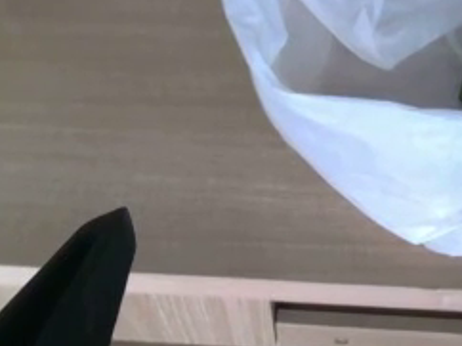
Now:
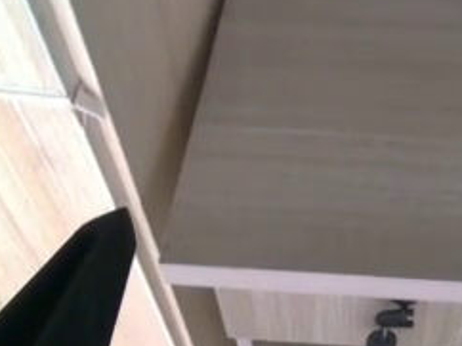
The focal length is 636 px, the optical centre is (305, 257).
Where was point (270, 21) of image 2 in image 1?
[3, 19]
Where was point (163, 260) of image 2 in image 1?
out of view
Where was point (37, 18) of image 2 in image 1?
out of view
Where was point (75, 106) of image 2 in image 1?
out of view
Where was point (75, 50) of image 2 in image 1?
out of view
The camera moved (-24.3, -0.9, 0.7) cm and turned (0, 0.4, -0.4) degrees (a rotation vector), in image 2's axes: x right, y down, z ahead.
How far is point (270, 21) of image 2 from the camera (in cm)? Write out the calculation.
Same point in image 1: (3, 19)
Lens distortion: small
Without the rotation = (3, 19) rotated by (0, -0.4, 0.4) degrees = (-1, 16)
Shift in x = -1 - 270 = -271 px
Pixels from centre = -1 - 305 = -306 px
Depth = (focal length · move right - pixels from centre · move ahead) / shift = (636 · (-24.3) - (-306) · 0.7) / (-271) = (-15454.8 - (-214.2)) / (-271) = -15240.6 / (-271) = 56.2 cm
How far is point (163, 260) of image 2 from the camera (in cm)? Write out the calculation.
Same point in image 1: out of view, so can't triangulate
Depth by eye ≈ 42.8 cm
